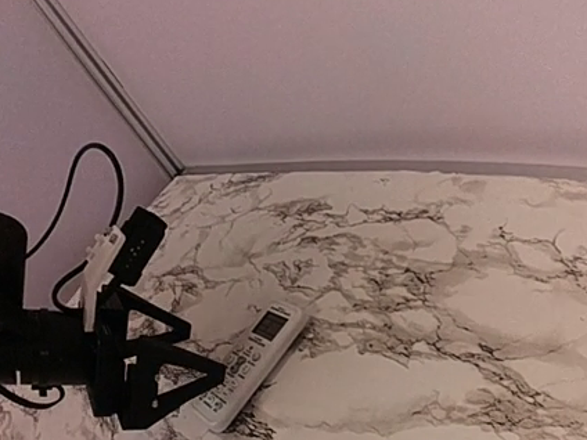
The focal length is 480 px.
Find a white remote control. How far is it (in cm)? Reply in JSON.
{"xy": [256, 354], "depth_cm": 40.6}
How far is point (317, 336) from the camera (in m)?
0.42
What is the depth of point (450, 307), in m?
0.37
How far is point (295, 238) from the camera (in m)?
0.53
